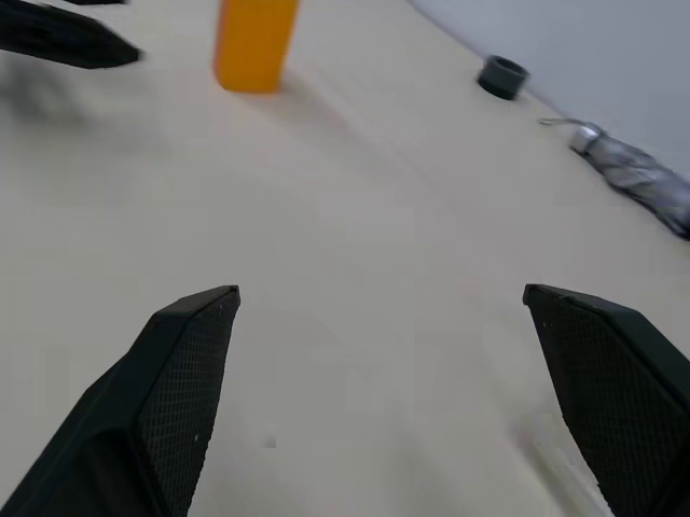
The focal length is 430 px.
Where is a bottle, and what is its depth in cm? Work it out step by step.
Location: (254, 27)
Endpoints: (216, 40), (287, 48)
Apparent span = √((287 - 216)² + (48 - 40)²) = 71 px
Real span ≈ 5.9 cm
Distance from the camera = focal length × real span / apparent span = 430 × 5.9 / 71 = 35.7 cm
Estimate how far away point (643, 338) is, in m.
0.068
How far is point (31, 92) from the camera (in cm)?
27.8
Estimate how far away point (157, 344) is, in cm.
6.8
